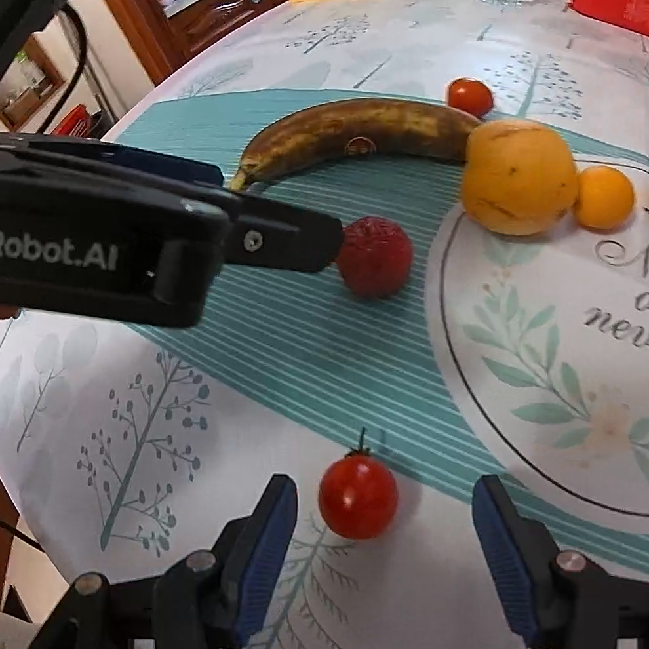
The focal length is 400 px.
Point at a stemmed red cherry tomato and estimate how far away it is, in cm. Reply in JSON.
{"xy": [358, 488], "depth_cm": 12.5}
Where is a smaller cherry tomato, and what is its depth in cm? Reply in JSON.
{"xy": [468, 94], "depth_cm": 19.6}
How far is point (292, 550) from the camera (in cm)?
14.1
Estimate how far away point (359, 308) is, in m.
0.17
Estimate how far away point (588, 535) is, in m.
0.12
